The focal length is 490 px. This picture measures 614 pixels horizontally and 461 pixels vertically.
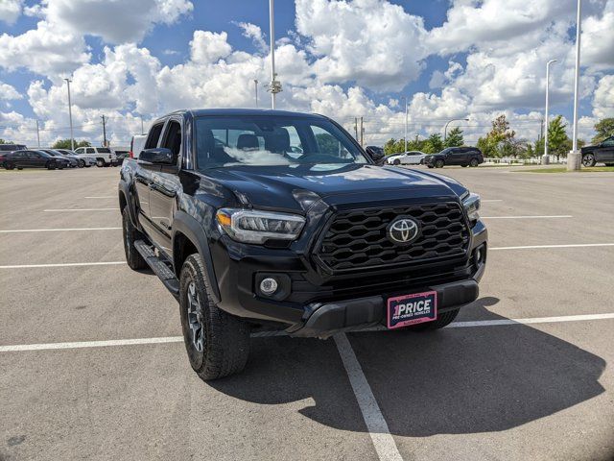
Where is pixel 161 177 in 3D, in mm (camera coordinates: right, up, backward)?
(-1287, 472, -4352)

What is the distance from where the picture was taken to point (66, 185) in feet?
69.0

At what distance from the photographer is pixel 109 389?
322cm

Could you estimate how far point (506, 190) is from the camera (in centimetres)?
1705

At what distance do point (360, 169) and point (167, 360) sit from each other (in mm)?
2043

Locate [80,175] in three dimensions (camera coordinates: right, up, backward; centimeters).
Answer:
(-1412, 343, -3058)

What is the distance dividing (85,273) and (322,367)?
3.95 metres

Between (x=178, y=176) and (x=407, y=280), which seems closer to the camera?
(x=407, y=280)

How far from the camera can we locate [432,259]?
3107mm

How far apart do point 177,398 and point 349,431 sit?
112 cm

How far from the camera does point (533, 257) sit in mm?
6852

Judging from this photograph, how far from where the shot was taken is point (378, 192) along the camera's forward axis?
2.96 m

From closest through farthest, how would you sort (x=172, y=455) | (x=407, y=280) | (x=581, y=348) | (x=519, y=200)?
(x=172, y=455), (x=407, y=280), (x=581, y=348), (x=519, y=200)

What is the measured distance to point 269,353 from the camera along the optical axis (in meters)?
3.79

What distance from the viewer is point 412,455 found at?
8.31 ft

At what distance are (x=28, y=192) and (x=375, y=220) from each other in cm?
1832

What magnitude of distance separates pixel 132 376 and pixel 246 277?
1292 mm

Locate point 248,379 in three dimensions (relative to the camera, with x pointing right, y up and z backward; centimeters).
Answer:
(-40, -102, -335)

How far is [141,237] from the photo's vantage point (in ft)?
20.3

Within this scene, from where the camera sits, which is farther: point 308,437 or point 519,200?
point 519,200

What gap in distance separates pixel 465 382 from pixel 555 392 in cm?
55

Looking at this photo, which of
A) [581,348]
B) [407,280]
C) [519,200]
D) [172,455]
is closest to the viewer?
[172,455]

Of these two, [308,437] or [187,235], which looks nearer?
[308,437]
